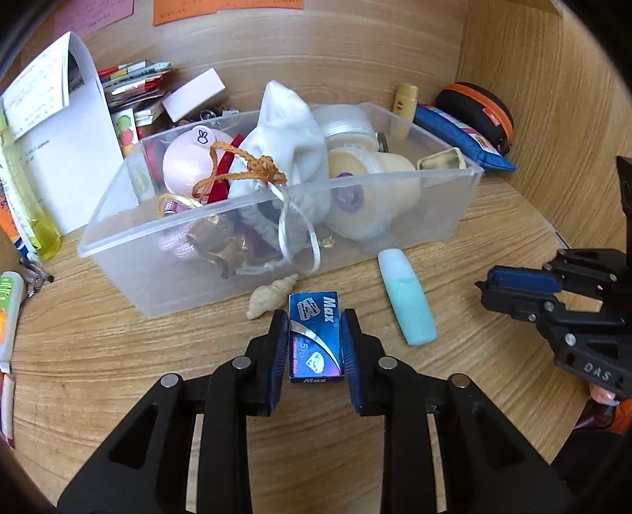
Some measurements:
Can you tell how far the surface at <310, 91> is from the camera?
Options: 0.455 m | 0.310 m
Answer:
0.310 m
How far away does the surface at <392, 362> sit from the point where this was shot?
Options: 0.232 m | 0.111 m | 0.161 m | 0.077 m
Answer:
0.077 m
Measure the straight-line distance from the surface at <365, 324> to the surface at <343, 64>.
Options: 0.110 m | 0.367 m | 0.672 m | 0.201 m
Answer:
0.367 m
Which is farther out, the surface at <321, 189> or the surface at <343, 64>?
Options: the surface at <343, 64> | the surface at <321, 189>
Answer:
the surface at <343, 64>
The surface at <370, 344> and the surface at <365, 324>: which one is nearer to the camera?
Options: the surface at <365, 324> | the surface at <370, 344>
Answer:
the surface at <370, 344>
